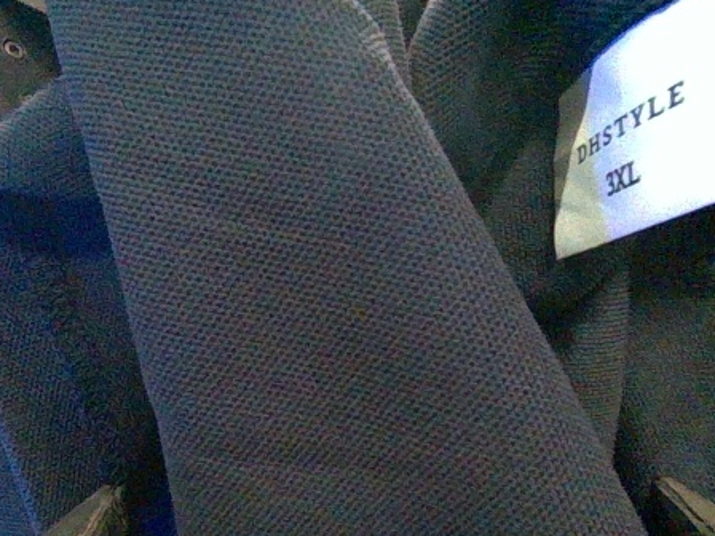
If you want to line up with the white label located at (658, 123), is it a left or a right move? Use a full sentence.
Measured against the claw, the white label located at (658, 123) lies right.
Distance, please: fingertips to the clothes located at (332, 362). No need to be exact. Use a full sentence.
Distance from the claw tips to the clothes located at (332, 362) is estimated at 3 cm.
